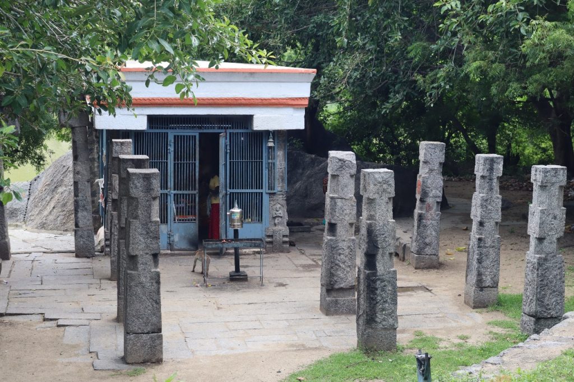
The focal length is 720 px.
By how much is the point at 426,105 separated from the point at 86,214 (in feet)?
24.9

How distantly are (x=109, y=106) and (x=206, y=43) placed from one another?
155 cm

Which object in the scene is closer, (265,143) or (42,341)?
(42,341)

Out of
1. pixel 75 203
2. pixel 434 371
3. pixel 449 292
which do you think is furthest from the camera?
pixel 75 203

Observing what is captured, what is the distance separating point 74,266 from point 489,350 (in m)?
8.16

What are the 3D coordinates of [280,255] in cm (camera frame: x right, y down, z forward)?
(-13, 132, 1474)

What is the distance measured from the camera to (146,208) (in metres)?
7.75

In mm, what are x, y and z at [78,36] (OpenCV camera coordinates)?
(-2473, -1834, 8555)

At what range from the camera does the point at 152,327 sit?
7902 millimetres

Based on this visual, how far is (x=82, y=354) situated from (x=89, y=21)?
150 inches

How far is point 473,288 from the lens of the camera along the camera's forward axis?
1039cm

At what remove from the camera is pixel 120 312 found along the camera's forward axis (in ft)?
31.6

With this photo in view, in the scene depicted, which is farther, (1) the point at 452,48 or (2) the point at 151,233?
(1) the point at 452,48

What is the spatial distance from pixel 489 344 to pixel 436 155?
5.08 metres

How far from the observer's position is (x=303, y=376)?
25.1 ft

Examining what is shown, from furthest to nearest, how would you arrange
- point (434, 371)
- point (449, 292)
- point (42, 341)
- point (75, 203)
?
point (75, 203) > point (449, 292) > point (42, 341) > point (434, 371)

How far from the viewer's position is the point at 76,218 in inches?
559

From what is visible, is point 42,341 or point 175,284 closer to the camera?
point 42,341

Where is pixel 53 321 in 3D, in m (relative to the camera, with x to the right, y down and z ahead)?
(-3.19, 1.78, 9.85)

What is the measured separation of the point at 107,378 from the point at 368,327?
2.93 meters

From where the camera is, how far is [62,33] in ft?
27.9

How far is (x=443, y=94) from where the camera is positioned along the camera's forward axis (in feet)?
70.5

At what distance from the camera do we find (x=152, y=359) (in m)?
7.97
